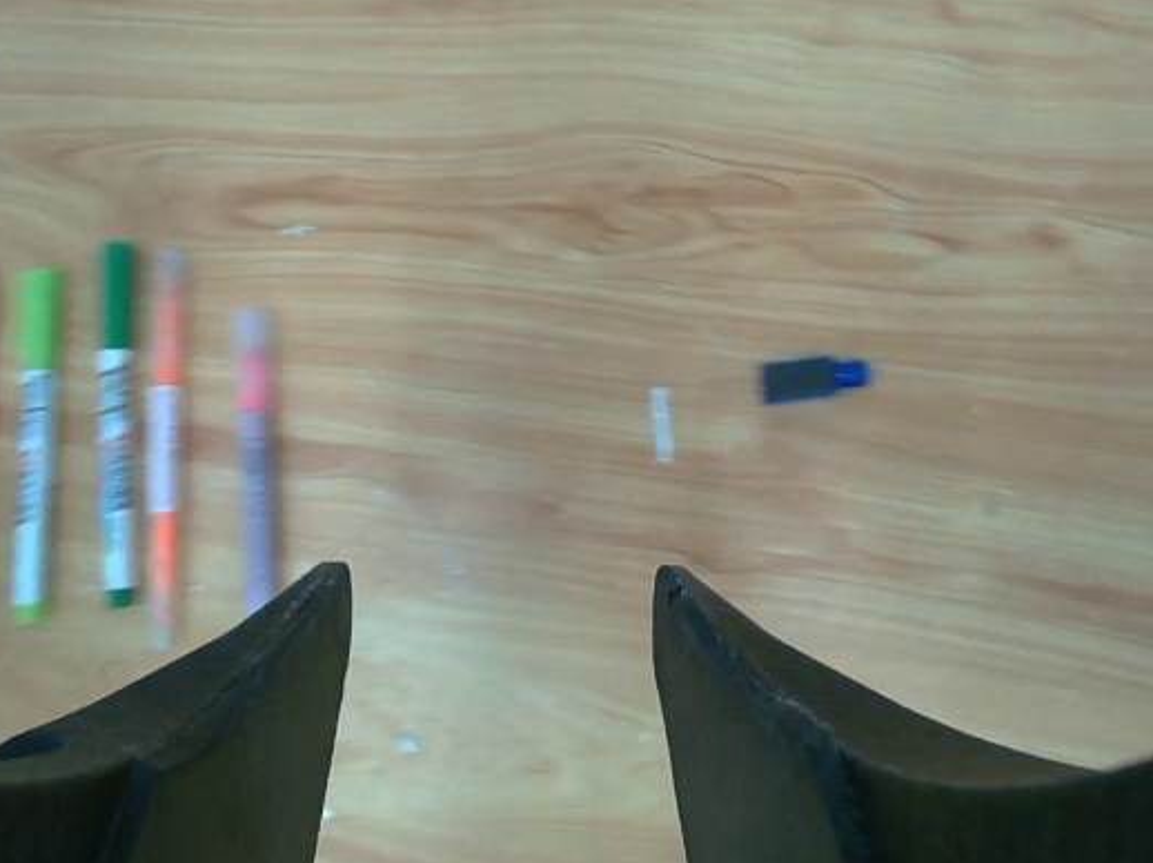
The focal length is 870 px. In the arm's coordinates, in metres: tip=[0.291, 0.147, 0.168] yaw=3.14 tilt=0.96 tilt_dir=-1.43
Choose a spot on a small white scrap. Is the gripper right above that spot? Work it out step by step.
Small white scrap: pixel (659, 399)
Where the gripper would land: (579, 561)
Offset right in the picture ≈ 0.029 m
Offset up in the picture ≈ 0.056 m
Picture right, in the arm's axes = (cos(yaw), sin(yaw)) = (cos(3.14), sin(3.14)) = (-1.000, 0.002)
Picture up, in the arm's axes = (-sin(yaw), cos(yaw)) = (-0.002, -1.000)
Move = offset right * picture right + offset up * picture up = 0.029 * (-1.000, 0.002) + 0.056 * (-0.002, -1.000) = (-0.029, -0.056) m
Target = tip + move = (0.291, 0.147) + (-0.029, -0.056) = (0.262, 0.091) m
Length of the move = sqrt((-0.029)^2 + (-0.056)^2) = 0.063 m
Lined up (within 0.02 m)? 0.063 >= 0.02, so no
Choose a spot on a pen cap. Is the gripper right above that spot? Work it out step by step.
Pen cap: pixel (41, 288)
Where the gripper would land: (579, 561)
Offset right in the picture ≈ -0.211 m
Offset up in the picture ≈ 0.108 m
Picture right, in the arm's axes = (cos(yaw), sin(yaw)) = (cos(3.14), sin(3.14)) = (-1.000, 0.002)
Picture up, in the arm's axes = (-sin(yaw), cos(yaw)) = (-0.002, -1.000)
Move = offset right * picture right + offset up * picture up = -0.211 * (-1.000, 0.002) + 0.108 * (-0.002, -1.000) = (0.211, -0.108) m
Target = tip + move = (0.291, 0.147) + (0.211, -0.108) = (0.502, 0.039) m
Length of the move = sqrt(0.211^2 + (-0.108)^2) = 0.237 m
Lined up (within 0.02 m)? 0.237 >= 0.02, so no
